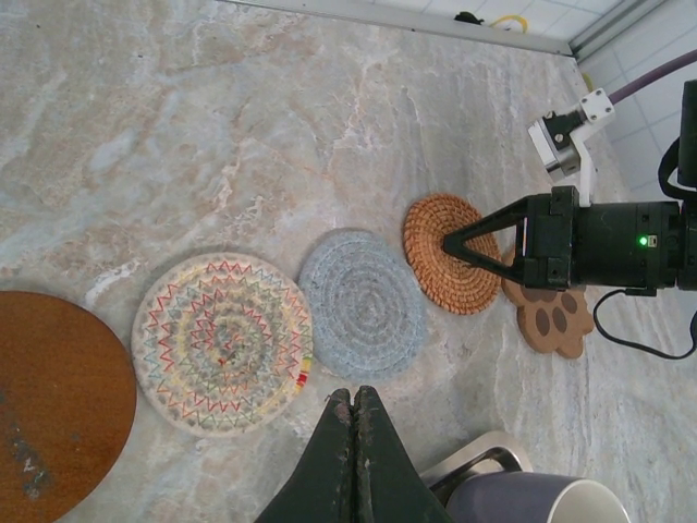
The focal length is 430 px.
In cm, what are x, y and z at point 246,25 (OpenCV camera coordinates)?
(-7.8, -18.5, 33.0)

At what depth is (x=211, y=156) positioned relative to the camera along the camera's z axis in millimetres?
285

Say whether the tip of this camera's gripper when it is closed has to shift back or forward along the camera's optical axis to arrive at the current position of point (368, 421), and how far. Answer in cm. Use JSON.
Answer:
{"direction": "back", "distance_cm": 2.0}

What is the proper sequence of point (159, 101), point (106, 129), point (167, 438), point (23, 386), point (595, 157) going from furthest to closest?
point (595, 157), point (159, 101), point (106, 129), point (167, 438), point (23, 386)

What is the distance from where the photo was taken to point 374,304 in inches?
12.08

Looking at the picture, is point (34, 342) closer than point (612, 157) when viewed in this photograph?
Yes

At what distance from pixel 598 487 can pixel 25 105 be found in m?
0.40

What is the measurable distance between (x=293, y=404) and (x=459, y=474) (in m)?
0.13

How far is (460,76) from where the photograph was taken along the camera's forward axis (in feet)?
1.47

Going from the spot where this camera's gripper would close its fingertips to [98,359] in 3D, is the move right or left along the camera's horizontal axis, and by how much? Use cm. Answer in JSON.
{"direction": "left", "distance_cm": 12.5}

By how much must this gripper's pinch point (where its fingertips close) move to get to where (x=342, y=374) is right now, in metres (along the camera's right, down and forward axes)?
(-0.004, 0.040, 0.185)

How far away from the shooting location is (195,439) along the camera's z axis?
23.2 cm

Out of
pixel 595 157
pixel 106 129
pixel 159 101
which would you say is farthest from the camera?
pixel 595 157

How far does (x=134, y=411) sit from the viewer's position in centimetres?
21.3

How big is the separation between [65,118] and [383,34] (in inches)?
11.40

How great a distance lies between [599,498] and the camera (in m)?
0.26

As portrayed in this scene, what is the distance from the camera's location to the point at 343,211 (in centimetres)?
32.4

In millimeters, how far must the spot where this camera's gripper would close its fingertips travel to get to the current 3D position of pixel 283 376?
169

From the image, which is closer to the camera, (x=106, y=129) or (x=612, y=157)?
(x=106, y=129)

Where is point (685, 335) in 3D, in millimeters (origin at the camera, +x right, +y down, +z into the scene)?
(422, 89, 526)

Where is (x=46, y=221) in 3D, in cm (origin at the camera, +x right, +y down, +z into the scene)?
(-16.2, -2.3, 22.7)

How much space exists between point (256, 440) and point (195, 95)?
229 mm

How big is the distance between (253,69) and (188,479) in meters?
0.28

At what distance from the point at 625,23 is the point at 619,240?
504mm

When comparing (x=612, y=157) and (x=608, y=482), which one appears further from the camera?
(x=612, y=157)

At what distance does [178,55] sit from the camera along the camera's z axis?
0.29 m

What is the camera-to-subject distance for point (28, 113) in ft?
0.78
